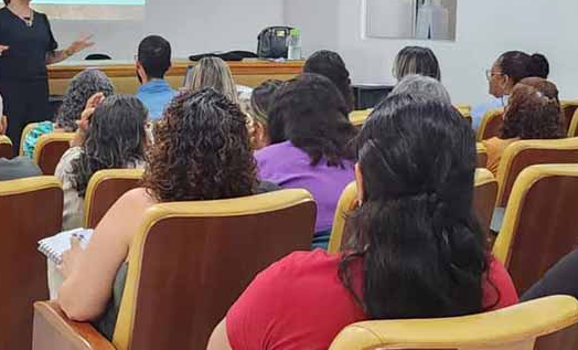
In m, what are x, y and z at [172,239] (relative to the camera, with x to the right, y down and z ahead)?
(-0.23, 0.13, 2.15)

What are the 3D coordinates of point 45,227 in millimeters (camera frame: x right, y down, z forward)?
(-669, 146, 2959)

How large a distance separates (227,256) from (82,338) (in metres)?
0.35

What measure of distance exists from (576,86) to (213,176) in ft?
23.8

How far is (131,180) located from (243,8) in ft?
25.5

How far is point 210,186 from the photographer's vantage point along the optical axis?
2391 millimetres

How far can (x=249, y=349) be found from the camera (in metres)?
1.61

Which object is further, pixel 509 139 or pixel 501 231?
pixel 509 139

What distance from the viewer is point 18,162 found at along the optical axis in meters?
3.27

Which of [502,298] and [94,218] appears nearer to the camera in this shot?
[502,298]

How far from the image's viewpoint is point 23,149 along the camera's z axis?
187 inches

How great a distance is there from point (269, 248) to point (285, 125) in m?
1.01

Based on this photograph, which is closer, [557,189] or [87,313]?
[87,313]

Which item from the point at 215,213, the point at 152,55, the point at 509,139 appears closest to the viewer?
the point at 215,213

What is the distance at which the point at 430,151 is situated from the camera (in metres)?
1.56

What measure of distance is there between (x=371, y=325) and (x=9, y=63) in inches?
227

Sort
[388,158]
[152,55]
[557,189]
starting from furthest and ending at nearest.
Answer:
[152,55] → [557,189] → [388,158]

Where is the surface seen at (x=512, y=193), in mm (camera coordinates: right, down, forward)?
(582, 49, 2858)

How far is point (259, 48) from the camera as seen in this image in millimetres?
9029

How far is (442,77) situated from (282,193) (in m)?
7.73

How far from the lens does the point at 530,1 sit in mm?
9312

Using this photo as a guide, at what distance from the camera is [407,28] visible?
10374 mm

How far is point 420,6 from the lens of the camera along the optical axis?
412 inches
